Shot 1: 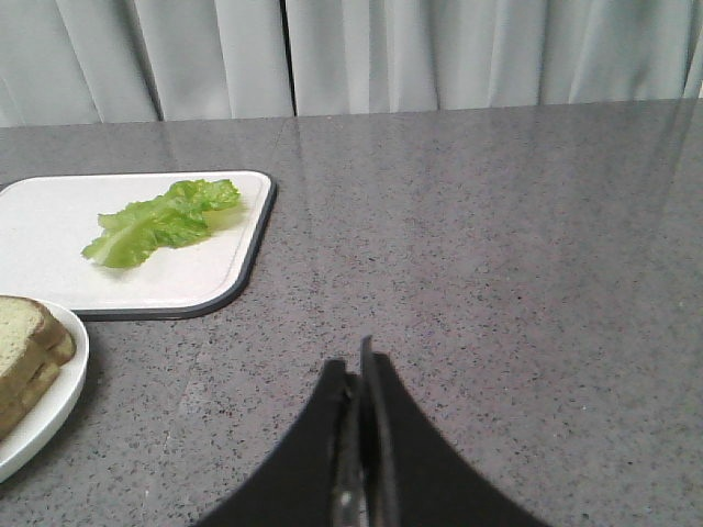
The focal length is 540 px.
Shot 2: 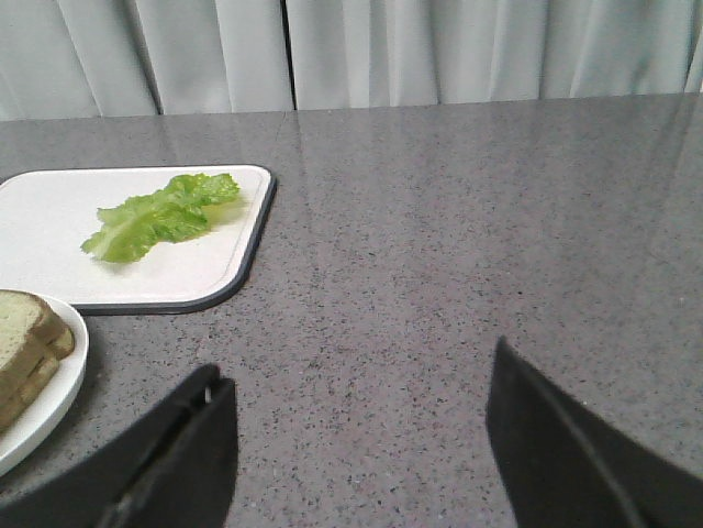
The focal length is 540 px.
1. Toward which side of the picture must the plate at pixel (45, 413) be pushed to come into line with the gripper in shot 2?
right
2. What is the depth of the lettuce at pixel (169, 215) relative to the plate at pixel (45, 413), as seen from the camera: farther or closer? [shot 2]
farther
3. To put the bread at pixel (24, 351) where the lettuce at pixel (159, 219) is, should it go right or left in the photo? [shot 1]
right
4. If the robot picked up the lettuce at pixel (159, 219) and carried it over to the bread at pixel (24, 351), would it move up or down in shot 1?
down
